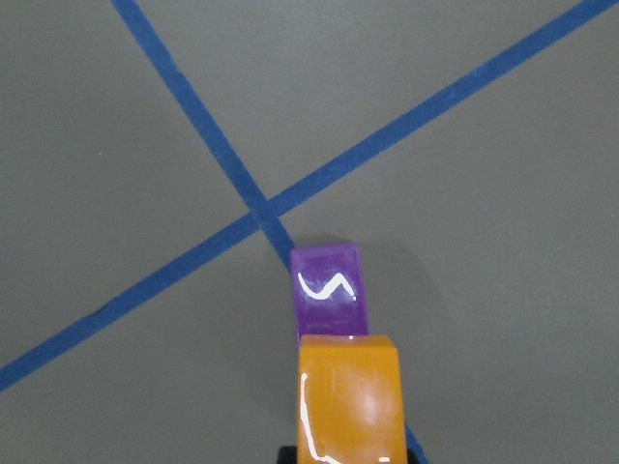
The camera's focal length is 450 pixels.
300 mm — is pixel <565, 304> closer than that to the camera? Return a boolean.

true

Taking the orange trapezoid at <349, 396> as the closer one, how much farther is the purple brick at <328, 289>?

49 mm

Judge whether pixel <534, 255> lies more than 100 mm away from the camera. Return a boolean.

true

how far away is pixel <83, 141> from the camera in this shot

219 mm

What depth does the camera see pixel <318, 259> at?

197 mm

